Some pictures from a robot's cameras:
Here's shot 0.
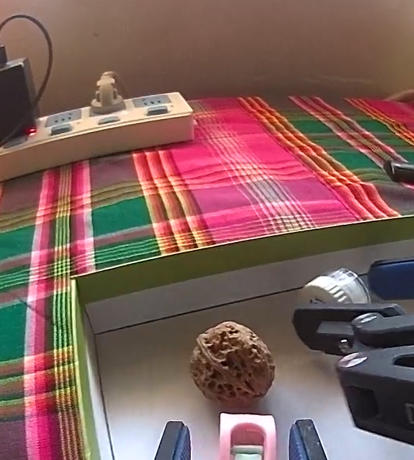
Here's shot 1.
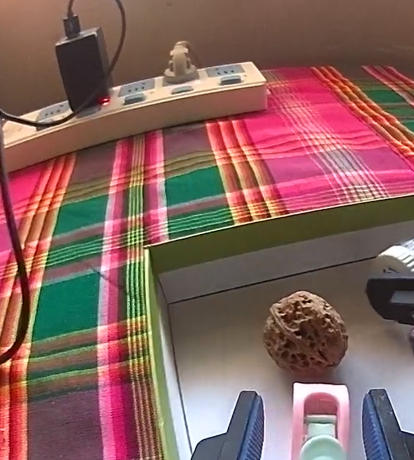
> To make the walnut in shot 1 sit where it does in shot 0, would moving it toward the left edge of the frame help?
yes
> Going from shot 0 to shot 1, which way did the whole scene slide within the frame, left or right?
right
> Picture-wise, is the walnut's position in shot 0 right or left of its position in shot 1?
left
